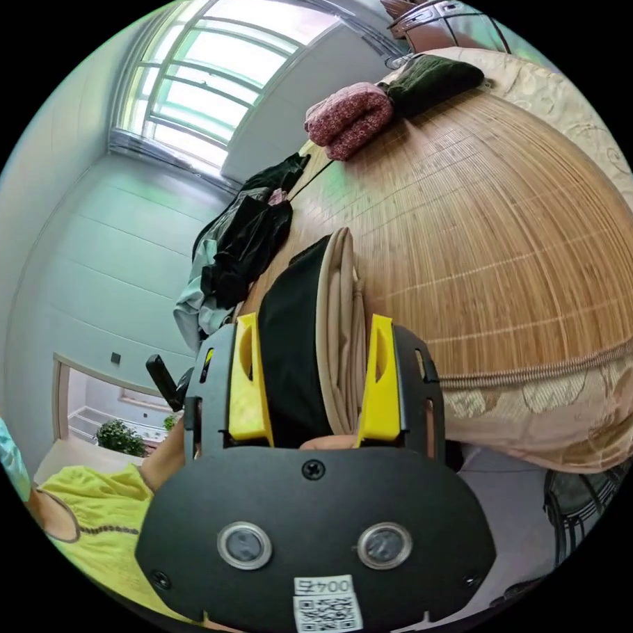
The camera sees the point at <439, 322> at a depth of 17.1 cm.
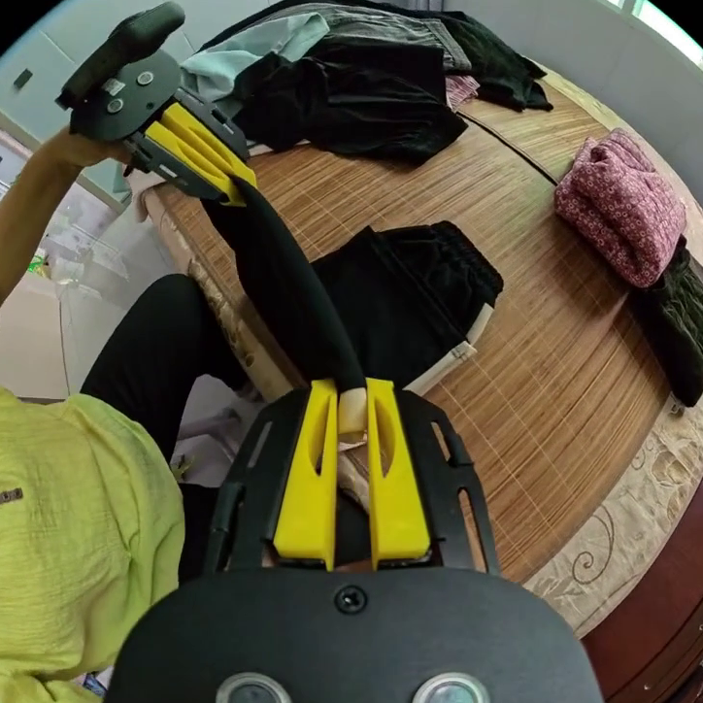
The camera sees the point at <433, 351> at a depth of 36.7 cm.
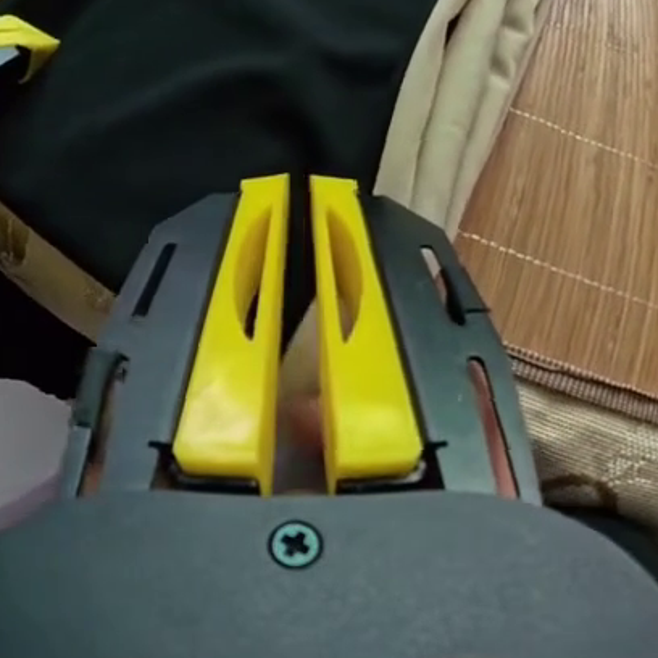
The camera sees the point at <489, 208> at a depth of 17.1 cm.
